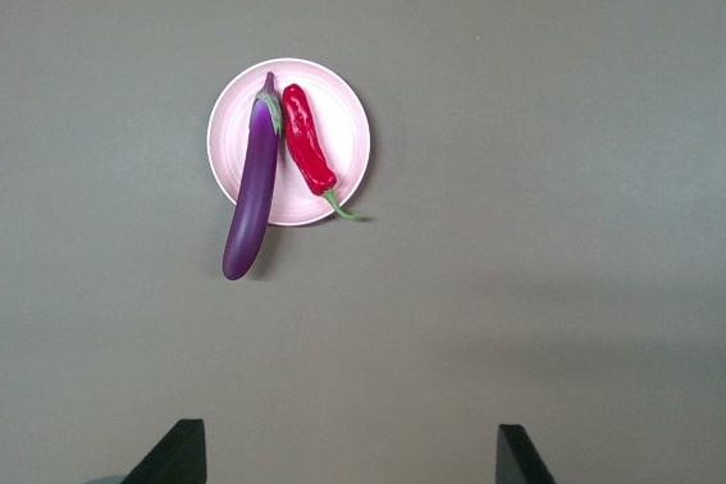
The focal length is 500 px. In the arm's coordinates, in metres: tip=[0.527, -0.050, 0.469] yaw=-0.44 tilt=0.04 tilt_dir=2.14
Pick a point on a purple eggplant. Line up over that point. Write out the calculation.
Purple eggplant: pixel (249, 222)
Spot straight below the gripper: (389, 290)
Offset right in the picture: about -0.158 m
Offset up in the picture: about 0.089 m
Picture right, in the arm's axes = (cos(yaw), sin(yaw)) = (cos(-0.44), sin(-0.44)) = (0.905, -0.426)
Picture up, in the arm's axes = (-sin(yaw), cos(yaw)) = (0.426, 0.905)
Move = offset right * picture right + offset up * picture up = -0.158 * (0.905, -0.426) + 0.089 * (0.426, 0.905) = (-0.105, 0.148) m
Goal = tip + move = (0.527, -0.050) + (-0.105, 0.148) = (0.422, 0.098) m
Distance to move = sqrt((-0.105)^2 + 0.148^2) = 0.181 m
Lined up to begin with (within 0.02 m)? 0.181 >= 0.02, so no
